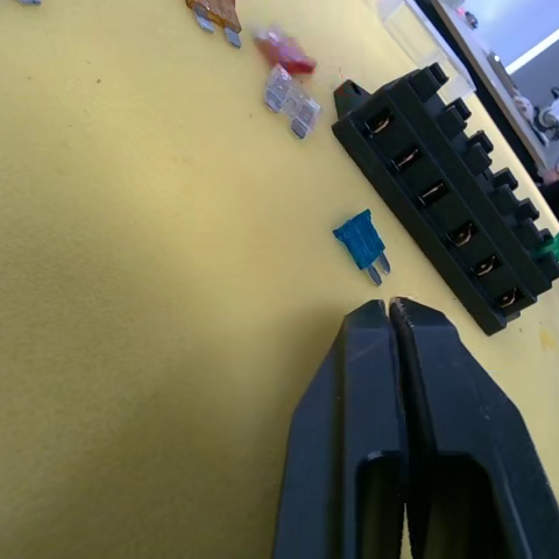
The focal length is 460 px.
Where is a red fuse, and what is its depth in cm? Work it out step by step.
Location: (280, 49)
Edge pixels: (264, 33), (303, 74)
Apparent size = √((303 - 264)² + (74 - 33)²) = 57 px
Actual size ≈ 1.8 cm
Depth = focal length × actual size / apparent size = 460 × 1.8 / 57 = 14.5 cm
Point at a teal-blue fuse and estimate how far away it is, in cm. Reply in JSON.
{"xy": [358, 233], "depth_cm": 12.3}
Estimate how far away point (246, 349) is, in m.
0.080
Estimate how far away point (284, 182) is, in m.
0.117
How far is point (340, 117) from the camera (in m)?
0.161
